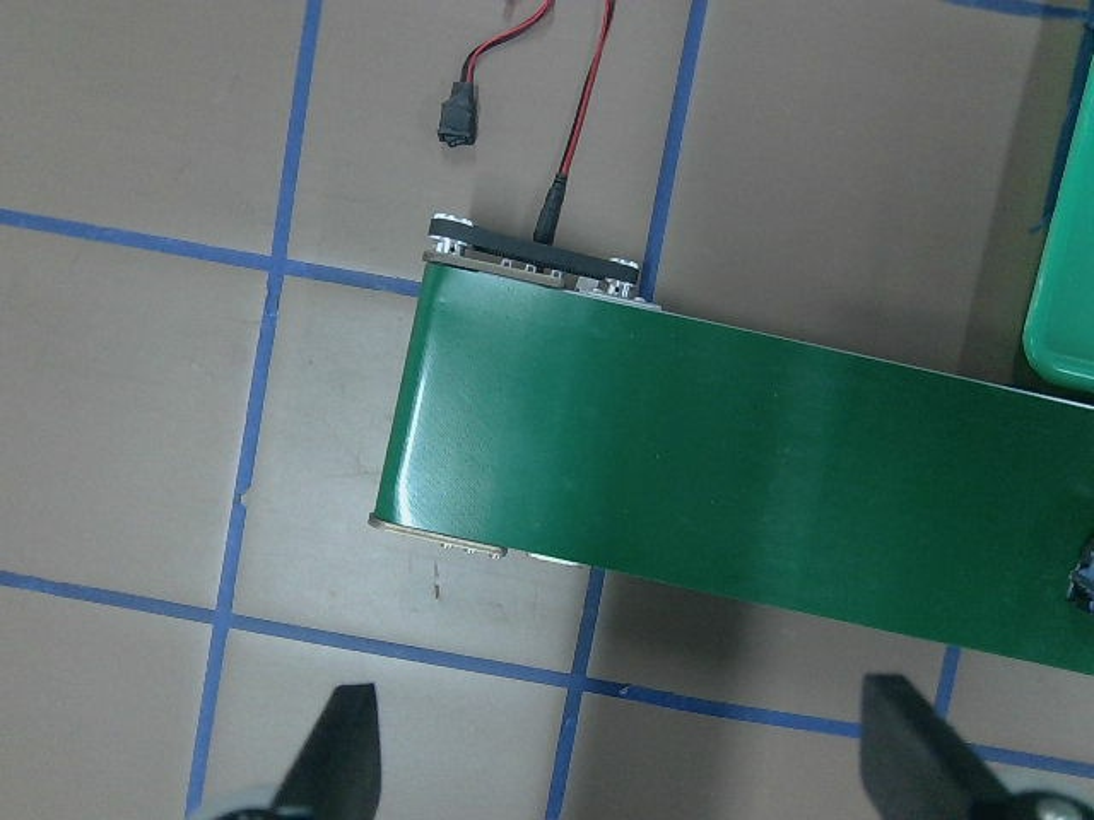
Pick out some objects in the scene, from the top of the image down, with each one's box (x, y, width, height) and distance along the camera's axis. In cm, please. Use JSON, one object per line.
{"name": "black cable connector", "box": [438, 82, 39, 65], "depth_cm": 49.1}
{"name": "black cable connector", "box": [533, 174, 35, 70], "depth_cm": 50.2}
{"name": "green conveyor belt", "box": [374, 265, 720, 408], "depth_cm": 44.3}

